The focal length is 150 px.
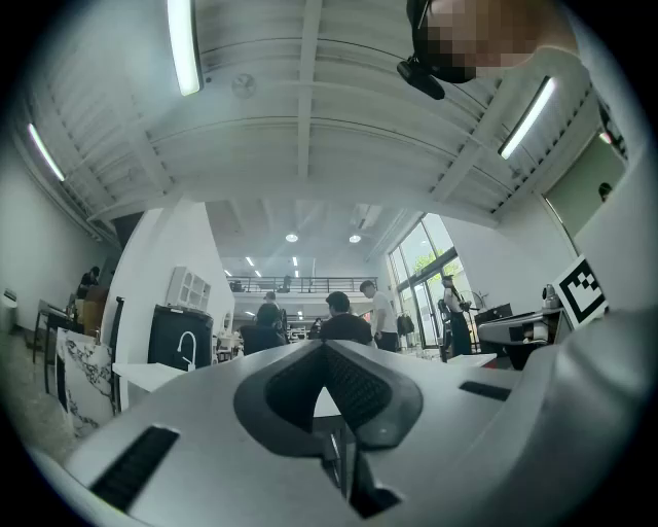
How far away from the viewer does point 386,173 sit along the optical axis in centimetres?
166.8

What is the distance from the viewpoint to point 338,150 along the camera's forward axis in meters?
1.425

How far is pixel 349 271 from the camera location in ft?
23.000

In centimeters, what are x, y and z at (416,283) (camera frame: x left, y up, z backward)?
(-328.2, -73.2, -515.2)

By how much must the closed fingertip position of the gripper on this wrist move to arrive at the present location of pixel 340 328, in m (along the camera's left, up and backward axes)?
(-0.117, -0.541, -1.227)

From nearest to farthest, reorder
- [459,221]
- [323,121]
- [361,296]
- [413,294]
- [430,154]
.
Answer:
[323,121], [430,154], [459,221], [413,294], [361,296]

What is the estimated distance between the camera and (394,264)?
6.621 metres

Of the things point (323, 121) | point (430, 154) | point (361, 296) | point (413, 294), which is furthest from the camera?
point (361, 296)

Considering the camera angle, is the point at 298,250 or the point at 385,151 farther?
the point at 298,250

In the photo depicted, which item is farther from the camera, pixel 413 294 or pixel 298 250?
pixel 298 250

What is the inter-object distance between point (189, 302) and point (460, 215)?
4.867 m

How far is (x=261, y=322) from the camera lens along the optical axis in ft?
4.697

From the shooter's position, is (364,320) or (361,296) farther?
(361,296)

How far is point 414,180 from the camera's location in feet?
5.700

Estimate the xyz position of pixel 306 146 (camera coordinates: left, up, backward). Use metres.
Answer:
(0.188, 1.093, -1.234)

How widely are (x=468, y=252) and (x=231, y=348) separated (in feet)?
21.551

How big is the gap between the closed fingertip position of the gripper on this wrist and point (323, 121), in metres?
1.715

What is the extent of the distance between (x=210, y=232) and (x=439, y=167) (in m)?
4.520

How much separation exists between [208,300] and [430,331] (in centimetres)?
644.2

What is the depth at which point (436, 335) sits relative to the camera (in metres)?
4.087

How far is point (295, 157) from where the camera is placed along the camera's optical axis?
1.466 metres

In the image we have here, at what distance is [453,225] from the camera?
3.314 metres

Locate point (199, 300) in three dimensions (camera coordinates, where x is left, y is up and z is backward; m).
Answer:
(2.549, -0.733, -2.543)

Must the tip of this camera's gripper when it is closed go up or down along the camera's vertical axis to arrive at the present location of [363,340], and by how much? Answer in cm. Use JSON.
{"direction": "down", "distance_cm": 63.6}

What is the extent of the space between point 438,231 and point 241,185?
5157mm

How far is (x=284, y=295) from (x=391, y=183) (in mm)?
5772

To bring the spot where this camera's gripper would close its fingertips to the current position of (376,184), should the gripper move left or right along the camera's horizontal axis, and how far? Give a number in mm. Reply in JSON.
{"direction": "right", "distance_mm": 610}
